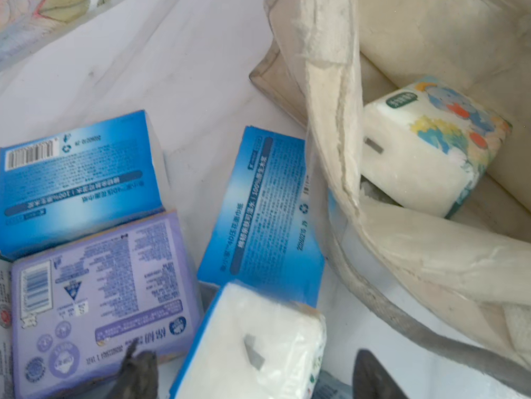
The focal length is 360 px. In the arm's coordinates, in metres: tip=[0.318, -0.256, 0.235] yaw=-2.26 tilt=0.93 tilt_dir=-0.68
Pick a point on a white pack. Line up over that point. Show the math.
White pack: pixel (243, 398)
Spot straight below the gripper: (260, 365)
Offset right in the picture ~ -0.008 m
Offset up in the picture ~ -0.013 m
Picture right, in the arm's axes = (cos(yaw), sin(yaw)) = (cos(-2.26), sin(-2.26)) = (-0.636, -0.772)
Picture up, in the arm's axes = (-sin(yaw), cos(yaw)) = (0.772, -0.636)
Move = offset right * picture right + offset up * picture up = -0.008 * (-0.636, -0.772) + (-0.013) * (0.772, -0.636) = (-0.005, 0.014) m
New position = tip + move = (0.318, -0.256) + (-0.005, 0.014) = (0.313, -0.242) m
Length of the move = sqrt((-0.005)**2 + 0.014**2) = 0.015 m
Already lined up (within 0.02 m)? 0.015 < 0.02, so yes
